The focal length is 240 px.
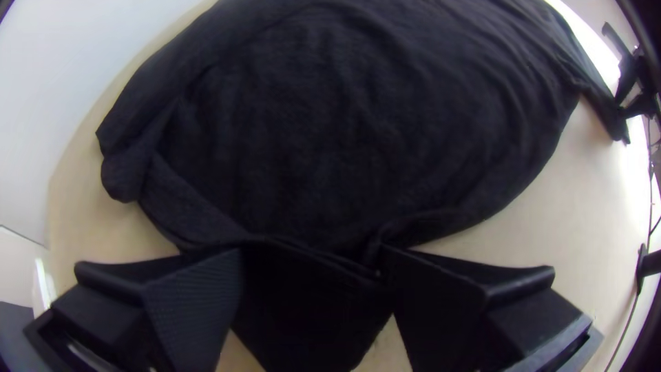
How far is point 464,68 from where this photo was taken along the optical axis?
0.392 ft

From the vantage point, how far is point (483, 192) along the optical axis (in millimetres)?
99

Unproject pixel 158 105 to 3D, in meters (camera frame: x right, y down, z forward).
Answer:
(-0.109, -0.060, 0.132)

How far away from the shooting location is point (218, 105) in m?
0.134

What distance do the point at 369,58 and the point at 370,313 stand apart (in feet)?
0.459

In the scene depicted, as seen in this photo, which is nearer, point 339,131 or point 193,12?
point 339,131

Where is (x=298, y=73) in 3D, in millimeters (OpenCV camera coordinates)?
(-9, -71, 131)

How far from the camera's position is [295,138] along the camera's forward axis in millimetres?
122

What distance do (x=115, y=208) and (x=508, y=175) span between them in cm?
27.6

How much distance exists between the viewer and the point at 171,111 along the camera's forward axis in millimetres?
138

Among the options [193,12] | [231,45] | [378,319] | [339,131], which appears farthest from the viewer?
[193,12]

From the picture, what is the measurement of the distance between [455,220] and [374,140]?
0.184 ft

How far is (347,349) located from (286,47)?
178mm

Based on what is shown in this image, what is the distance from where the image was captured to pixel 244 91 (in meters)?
0.134

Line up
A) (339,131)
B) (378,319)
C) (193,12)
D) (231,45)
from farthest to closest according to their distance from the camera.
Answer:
1. (193,12)
2. (231,45)
3. (339,131)
4. (378,319)

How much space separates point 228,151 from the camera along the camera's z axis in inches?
4.96

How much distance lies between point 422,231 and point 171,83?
7.12 inches

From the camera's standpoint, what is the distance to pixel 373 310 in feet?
0.298

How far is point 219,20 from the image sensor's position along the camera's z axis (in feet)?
0.452

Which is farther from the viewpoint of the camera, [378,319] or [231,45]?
[231,45]

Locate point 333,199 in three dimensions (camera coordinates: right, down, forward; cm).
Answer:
(0.9, 0.4, 11.2)

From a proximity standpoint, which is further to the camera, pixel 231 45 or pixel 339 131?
pixel 231 45

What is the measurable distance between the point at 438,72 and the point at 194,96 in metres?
0.161
